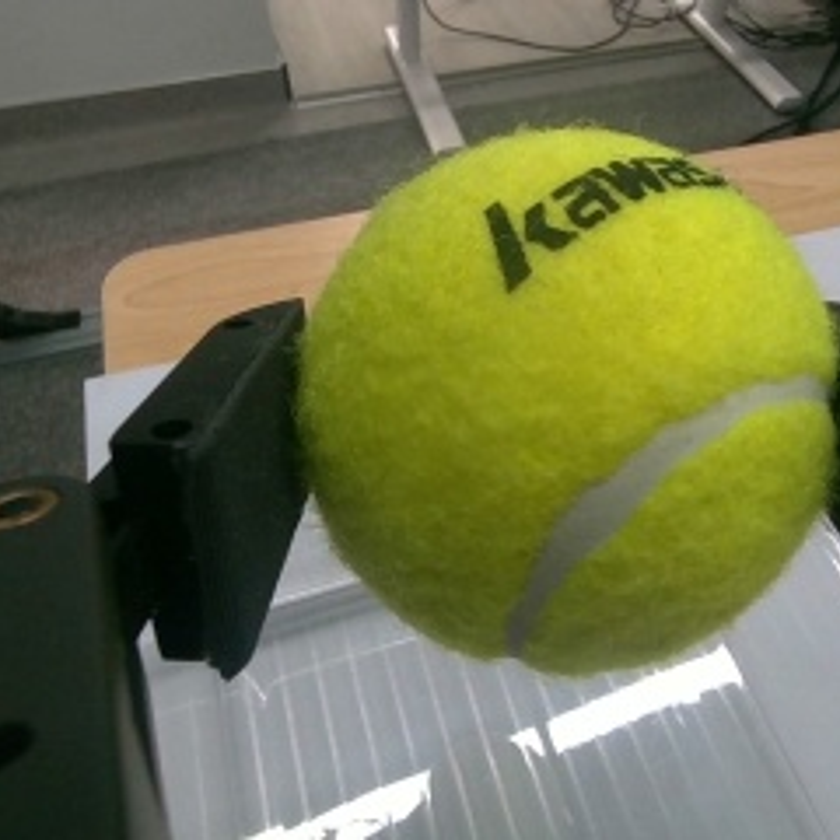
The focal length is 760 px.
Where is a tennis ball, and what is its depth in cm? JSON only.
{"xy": [568, 341], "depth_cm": 6.2}
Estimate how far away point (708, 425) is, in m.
0.064
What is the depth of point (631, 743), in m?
0.218
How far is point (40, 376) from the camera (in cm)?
113.7
